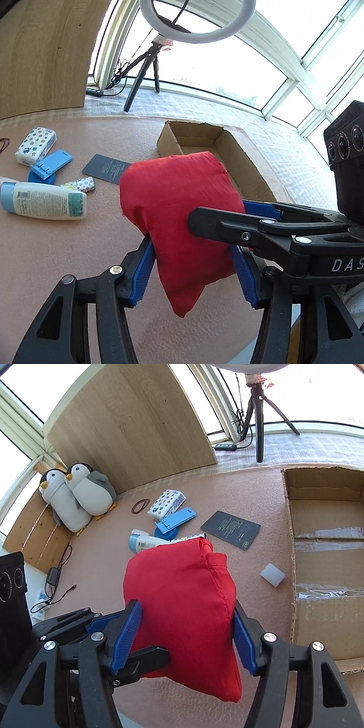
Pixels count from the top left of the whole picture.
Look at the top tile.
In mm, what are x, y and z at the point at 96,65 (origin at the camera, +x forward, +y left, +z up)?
(385, 261, 349)

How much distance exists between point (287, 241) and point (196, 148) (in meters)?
0.353

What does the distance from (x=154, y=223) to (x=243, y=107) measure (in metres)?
0.881

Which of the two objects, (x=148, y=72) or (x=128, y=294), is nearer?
(x=128, y=294)

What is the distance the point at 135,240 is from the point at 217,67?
69.8cm

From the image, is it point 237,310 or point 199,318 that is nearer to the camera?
point 199,318

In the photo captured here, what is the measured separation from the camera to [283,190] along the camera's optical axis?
1.596 ft

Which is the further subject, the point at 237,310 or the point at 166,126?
the point at 166,126

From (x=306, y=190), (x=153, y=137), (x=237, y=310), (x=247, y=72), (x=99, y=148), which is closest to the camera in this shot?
(x=237, y=310)

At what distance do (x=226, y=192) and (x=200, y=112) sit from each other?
497 millimetres

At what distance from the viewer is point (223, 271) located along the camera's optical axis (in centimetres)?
11.1

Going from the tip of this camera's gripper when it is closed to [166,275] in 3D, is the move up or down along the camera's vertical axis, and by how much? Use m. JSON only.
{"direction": "down", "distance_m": 0.020}

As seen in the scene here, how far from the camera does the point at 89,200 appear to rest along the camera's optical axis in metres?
0.231

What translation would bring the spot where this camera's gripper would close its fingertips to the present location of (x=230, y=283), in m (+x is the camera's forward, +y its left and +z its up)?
(0.106, -0.067, -0.120)

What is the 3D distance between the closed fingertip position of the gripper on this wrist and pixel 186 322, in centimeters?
15.3

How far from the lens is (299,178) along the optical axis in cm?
63.0

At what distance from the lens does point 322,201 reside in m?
0.642

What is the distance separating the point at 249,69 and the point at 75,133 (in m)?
0.759

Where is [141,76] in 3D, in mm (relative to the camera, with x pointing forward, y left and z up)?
(371, 106, 268)

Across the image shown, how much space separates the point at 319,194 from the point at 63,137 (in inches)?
40.99

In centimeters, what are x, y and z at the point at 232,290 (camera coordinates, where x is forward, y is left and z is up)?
(22.7, -7.8, -17.3)

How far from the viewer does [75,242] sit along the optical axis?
18.6cm

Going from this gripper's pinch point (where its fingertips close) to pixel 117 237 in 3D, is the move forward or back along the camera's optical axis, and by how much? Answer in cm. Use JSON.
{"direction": "forward", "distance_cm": 8.9}

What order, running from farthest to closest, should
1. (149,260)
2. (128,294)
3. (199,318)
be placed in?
(199,318)
(149,260)
(128,294)

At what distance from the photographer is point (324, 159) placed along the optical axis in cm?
122.5

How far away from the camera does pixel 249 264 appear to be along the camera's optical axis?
0.253 ft

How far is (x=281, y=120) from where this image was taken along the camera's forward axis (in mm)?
1099
